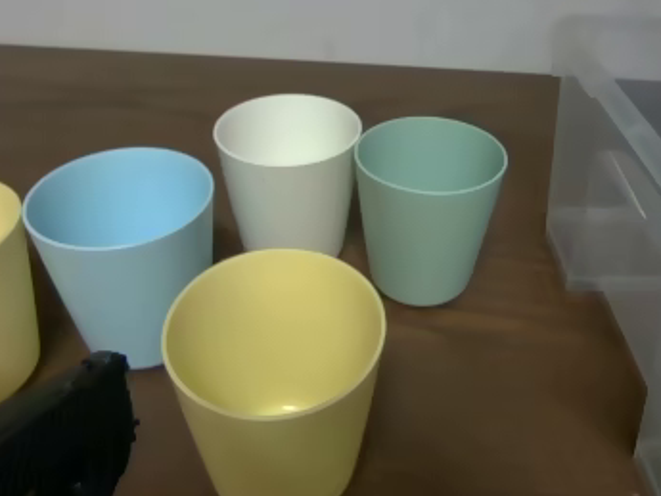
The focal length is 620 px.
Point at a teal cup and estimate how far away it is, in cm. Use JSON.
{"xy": [432, 159], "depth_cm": 35.3}
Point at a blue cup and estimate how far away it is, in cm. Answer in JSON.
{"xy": [119, 205], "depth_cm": 30.2}
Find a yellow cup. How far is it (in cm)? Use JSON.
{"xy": [273, 338], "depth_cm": 25.8}
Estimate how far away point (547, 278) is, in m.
0.367
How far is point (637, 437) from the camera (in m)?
0.281
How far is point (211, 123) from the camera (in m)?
0.494
